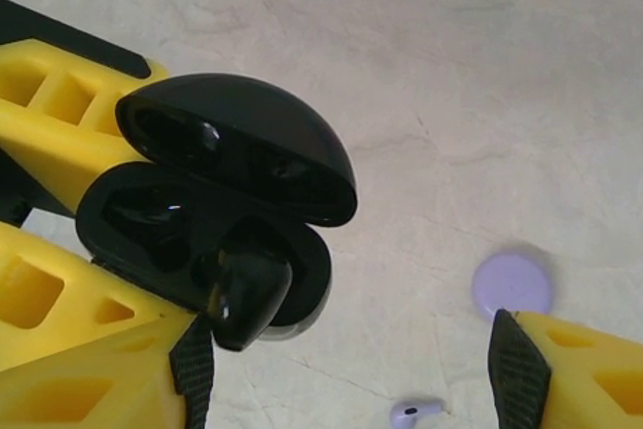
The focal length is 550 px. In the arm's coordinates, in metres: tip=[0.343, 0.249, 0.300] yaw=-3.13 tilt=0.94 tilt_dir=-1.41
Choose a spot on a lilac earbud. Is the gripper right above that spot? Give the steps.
Lilac earbud: pixel (413, 414)
Spot straight below the gripper: (440, 391)
Error right in the picture ≈ -0.016 m
Error up in the picture ≈ -0.012 m
Picture right, in the arm's axes = (cos(yaw), sin(yaw)) = (cos(-3.13), sin(-3.13)) = (-1.000, -0.012)
Picture up, in the arm's axes = (-sin(yaw), cos(yaw)) = (0.012, -1.000)
Move = error right × picture right + error up × picture up = -0.016 × (-1.000, -0.012) + (-0.012) × (0.012, -1.000) = (0.016, 0.012) m
Target = tip + move = (0.343, 0.249) + (0.016, 0.012) = (0.359, 0.261) m
Distance to move = √(0.016² + 0.012²) = 0.02000 m
Lined up (within 0.02 m)? 0.02000 ≥ 0.02, so no
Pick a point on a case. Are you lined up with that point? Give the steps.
Case: pixel (180, 201)
Spot straight below the gripper: (440, 391)
Error right in the picture ≈ -0.031 m
Error up in the picture ≈ 0.025 m
Picture right, in the arm's axes = (cos(yaw), sin(yaw)) = (cos(-3.13), sin(-3.13)) = (-1.000, -0.012)
Picture up, in the arm's axes = (-sin(yaw), cos(yaw)) = (0.012, -1.000)
Move = error right × picture right + error up × picture up = -0.031 × (-1.000, -0.012) + 0.025 × (0.012, -1.000) = (0.031, -0.025) m
Target = tip + move = (0.343, 0.249) + (0.031, -0.025) = (0.374, 0.224) m
Distance to move = √(0.031² + (-0.025)²) = 0.040 m
Lined up (within 0.02 m)? 0.040 ≥ 0.02, so no
